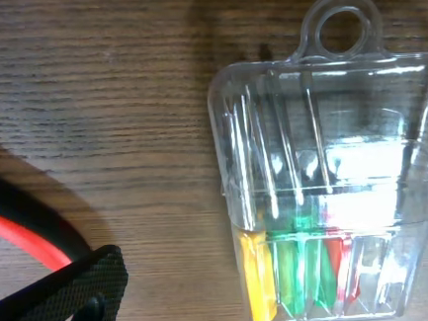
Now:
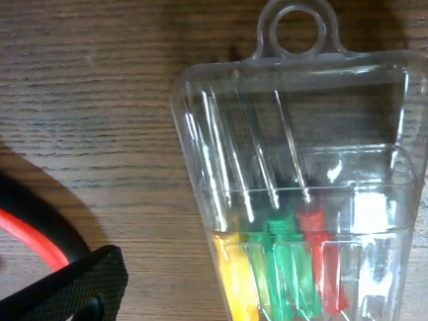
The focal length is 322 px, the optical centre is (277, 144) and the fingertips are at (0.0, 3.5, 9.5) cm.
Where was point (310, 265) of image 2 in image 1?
[331, 259]
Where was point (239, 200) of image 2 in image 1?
[266, 199]
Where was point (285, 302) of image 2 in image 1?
[304, 294]
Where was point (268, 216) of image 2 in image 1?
[292, 214]
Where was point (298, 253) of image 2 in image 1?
[320, 248]
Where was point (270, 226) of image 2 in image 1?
[294, 223]
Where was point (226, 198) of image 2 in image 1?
[255, 197]
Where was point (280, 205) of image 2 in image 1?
[304, 203]
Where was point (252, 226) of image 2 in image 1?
[276, 224]
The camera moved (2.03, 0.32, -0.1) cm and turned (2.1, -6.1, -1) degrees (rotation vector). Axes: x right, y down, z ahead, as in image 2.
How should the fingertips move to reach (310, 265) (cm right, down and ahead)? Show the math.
Same point in image 1: (331, 259)
Lens distortion: small
Corrected for the turn = (331, 259) rotated by (-2.1, 6.1, 1) degrees = (366, 277)
Parallax in x = 366 − 310 = 56 px
Pixels from centre = 366 − 277 = 89 px
Depth = (focal length × move right − pixels from centre × move ahead) ÷ parallax = (322 × 2.03 − 89 × (-0.1)) ÷ 56 = (653.66 − (-8.9)) ÷ 56 = 662.56 ÷ 56 = 11.8 cm
Right of the camera = (x − centre x) × depth ÷ focal length = (310 − 277) × 11.8 ÷ 322 = 1.2 cm
Down from the camera = (y − centre y) × depth ÷ focal length = (265 − 144) × 11.8 ÷ 322 = 4.4 cm
Offset = (right, down, depth) − fingertips = (1.2, 4.4, 11.8) − (0.0, 3.5, 9.5) = (1.2, 0.9, 2.3) cm
If I closed now, would that point be between the fingertips? no
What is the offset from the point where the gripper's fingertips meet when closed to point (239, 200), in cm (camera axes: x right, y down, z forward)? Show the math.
Same point in image 1: (266, 199)
Lens distortion: small
Corrected for the turn = (266, 199) rotated by (-2.1, 6.1, 1) degrees = (299, 211)
Parallax in x = 299 − 239 = 60 px
Pixels from centre = 299 − 277 = 22 px
Depth = (focal length × move right − pixels from centre × move ahead) ÷ parallax = (322 × 2.03 − 22 × (-0.1)) ÷ 60 = (653.66 − (-2.2)) ÷ 60 = 655.86 ÷ 60 = 10.9 cm
Right of the camera = (x − centre x) × depth ÷ focal length = (239 − 277) × 10.9 ÷ 322 = -1.3 cm
Down from the camera = (y − centre y) × depth ÷ focal length = (200 − 144) × 10.9 ÷ 322 = 1.9 cm
Offset = (right, down, depth) − fingertips = (-1.3, 1.9, 10.9) − (0.0, 3.5, 9.5) = (-1.3, -1.6, 1.4) cm
If I closed now, would that point be between the fingertips? no
